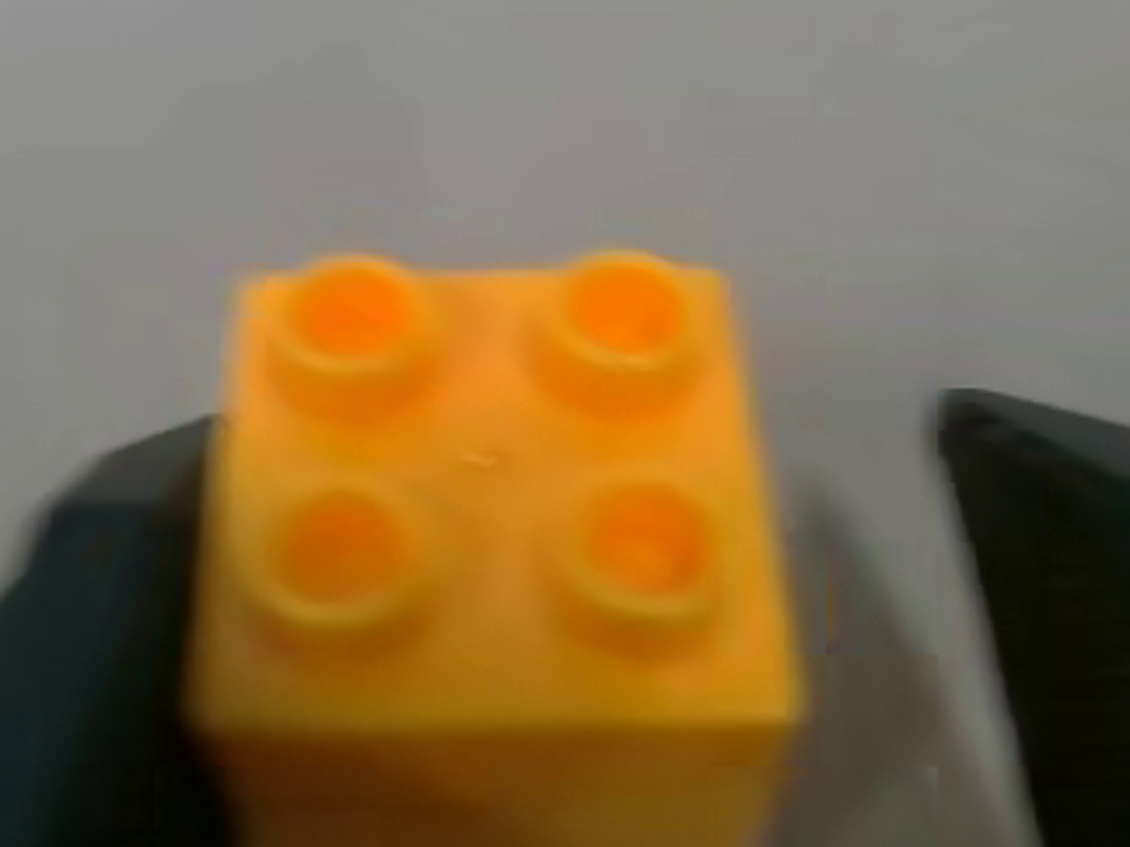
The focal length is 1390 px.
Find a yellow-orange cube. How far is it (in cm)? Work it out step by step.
Position in the image: (495, 680)
Opposite edges: (196, 604), (784, 596)
Size in pixels = √((784 - 196)² + (604 - 596)²) = 588 px
Real size ≈ 3.3 cm
Depth = focal length · real size / size in pixels = 1390 · 3.3 / 588 = 7.8 cm
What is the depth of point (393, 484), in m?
0.081
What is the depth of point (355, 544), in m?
0.079
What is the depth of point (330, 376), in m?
0.083
